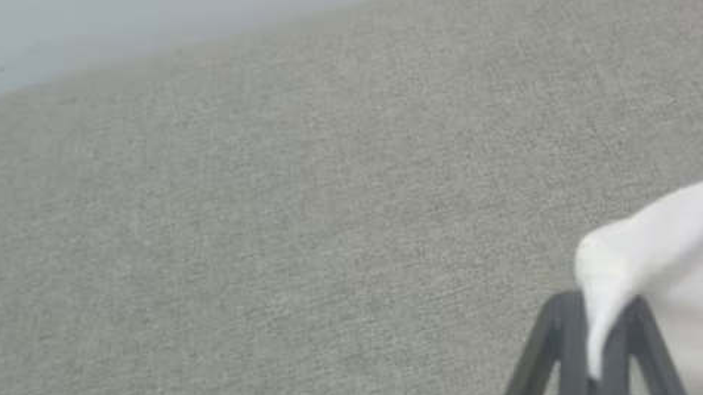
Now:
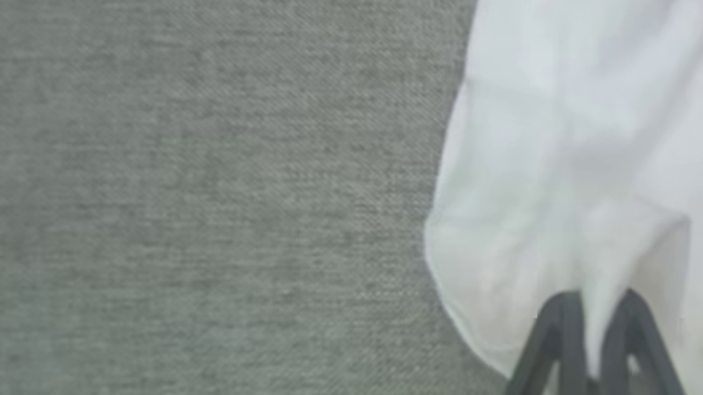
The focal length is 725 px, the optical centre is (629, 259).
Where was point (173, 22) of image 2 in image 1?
out of view
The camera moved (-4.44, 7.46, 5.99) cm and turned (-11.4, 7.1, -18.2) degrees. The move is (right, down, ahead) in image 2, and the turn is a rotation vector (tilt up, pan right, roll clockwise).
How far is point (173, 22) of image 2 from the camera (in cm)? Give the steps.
Match in image 1: out of view, so can't triangulate
Depth by eye ≈ 13.6 cm
